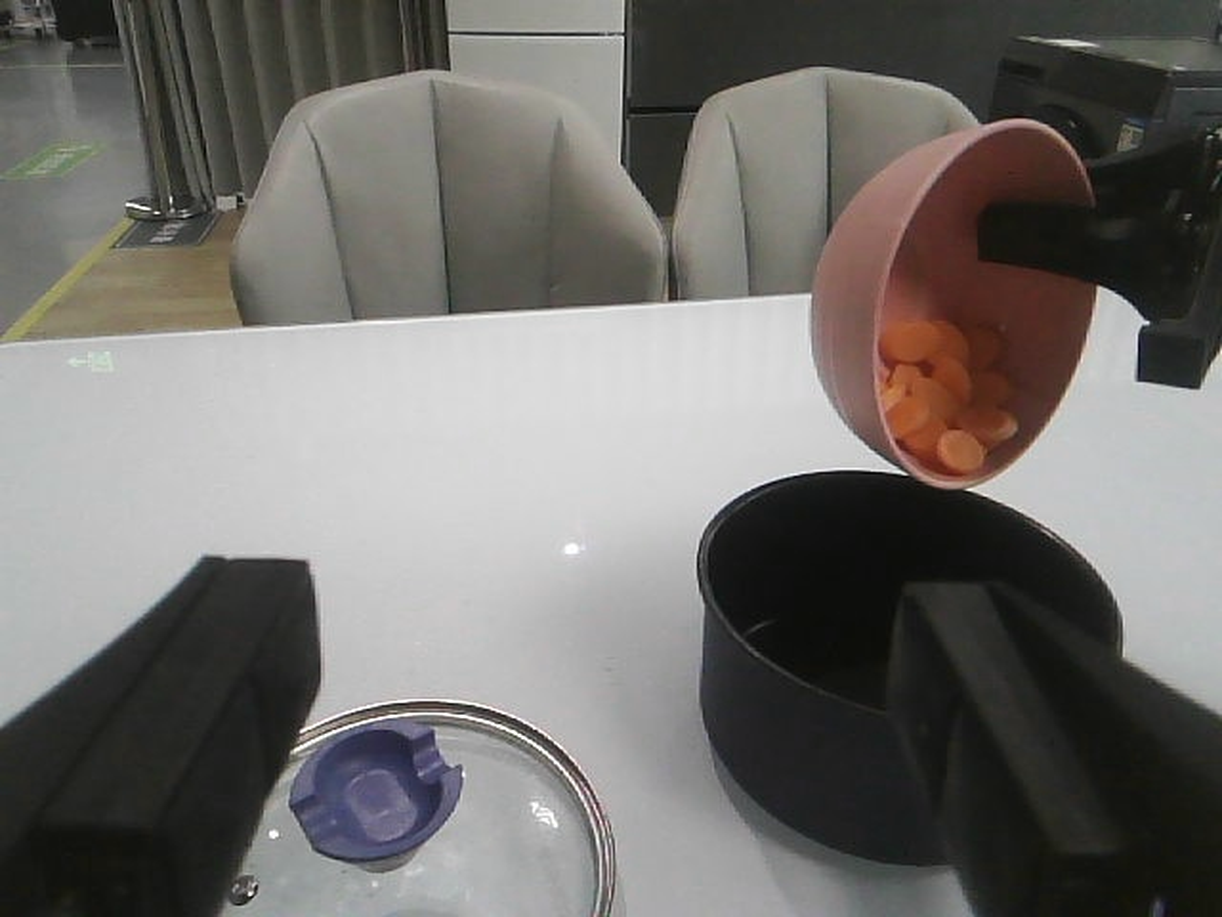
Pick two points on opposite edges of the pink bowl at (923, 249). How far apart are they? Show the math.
Real size: about 13.0 cm
Edges: (877, 452), (1040, 125)
Size in the image = sqrt((1040 - 877)^2 + (452 - 125)^2) = 365 px
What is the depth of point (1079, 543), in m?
0.58
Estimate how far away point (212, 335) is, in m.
0.83
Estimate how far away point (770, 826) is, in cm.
39.4
